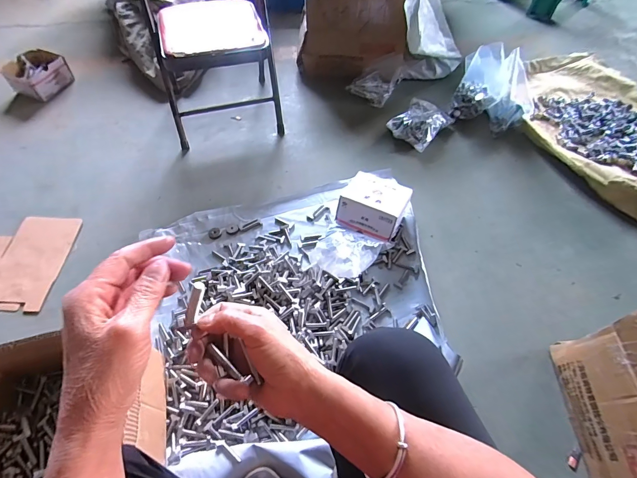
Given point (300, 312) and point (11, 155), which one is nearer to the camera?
point (300, 312)

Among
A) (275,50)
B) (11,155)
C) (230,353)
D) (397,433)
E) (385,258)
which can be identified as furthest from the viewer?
(275,50)

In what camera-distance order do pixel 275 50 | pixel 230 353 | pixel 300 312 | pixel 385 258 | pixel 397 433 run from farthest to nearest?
pixel 275 50 > pixel 385 258 > pixel 300 312 > pixel 230 353 > pixel 397 433

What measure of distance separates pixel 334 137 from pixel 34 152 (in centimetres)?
93.8

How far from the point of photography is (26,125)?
42.84 inches

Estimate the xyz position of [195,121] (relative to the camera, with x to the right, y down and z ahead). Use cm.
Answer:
(-42.1, -40.0, 114.5)

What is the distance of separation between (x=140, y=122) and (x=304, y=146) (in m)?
0.550

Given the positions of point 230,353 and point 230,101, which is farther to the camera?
point 230,101

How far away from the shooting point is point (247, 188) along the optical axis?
942 millimetres

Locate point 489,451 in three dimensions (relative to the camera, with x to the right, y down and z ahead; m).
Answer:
(0.134, 0.168, 0.270)

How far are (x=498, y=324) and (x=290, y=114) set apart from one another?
878mm

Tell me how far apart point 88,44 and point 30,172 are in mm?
692

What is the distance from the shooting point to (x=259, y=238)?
85.7 centimetres

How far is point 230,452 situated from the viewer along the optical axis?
0.564 metres

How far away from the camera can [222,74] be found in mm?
1227

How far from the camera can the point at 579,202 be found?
3.164 feet

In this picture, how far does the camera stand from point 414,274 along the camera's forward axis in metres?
0.814

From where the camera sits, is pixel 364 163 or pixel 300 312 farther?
pixel 364 163

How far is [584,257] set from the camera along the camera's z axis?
0.865 metres

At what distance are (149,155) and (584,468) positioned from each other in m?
1.256

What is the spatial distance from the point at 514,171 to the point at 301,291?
0.757 m

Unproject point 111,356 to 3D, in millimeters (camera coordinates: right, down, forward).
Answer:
(-128, 72, 200)

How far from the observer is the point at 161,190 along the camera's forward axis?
0.949m
